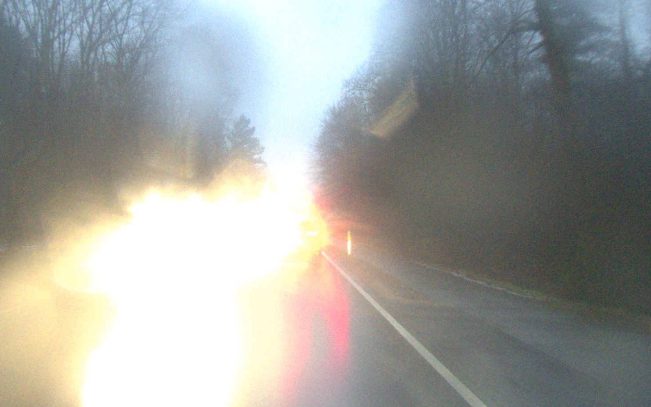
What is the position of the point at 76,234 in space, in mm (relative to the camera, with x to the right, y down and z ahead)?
(-14272, 1694, 40895)

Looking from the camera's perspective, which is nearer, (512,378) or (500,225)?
(512,378)

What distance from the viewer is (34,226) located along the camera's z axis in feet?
124

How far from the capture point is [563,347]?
9218mm

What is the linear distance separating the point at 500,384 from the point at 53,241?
39.4m

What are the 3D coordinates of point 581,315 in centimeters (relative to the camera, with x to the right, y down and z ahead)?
(466, 194, 1322)

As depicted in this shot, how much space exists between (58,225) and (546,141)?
26845mm

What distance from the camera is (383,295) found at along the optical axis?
49.4 feet

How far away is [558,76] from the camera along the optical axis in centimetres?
2345

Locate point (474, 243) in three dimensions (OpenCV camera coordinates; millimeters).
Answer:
(6945, 1785, 33708)

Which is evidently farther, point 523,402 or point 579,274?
point 579,274

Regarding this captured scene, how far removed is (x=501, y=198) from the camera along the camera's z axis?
3038 centimetres

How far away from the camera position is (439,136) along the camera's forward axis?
142ft

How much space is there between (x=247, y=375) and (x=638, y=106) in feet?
49.0

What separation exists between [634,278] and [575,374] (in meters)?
16.3

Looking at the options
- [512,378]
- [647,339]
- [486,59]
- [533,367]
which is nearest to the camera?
[512,378]

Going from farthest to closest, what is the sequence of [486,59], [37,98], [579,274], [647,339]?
[37,98] → [486,59] → [579,274] → [647,339]

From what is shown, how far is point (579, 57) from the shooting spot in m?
23.5

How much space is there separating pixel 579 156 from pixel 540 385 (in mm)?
17712

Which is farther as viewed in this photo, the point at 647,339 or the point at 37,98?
the point at 37,98

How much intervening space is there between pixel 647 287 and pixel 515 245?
798cm

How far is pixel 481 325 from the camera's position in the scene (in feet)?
35.2

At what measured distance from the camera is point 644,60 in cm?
1850
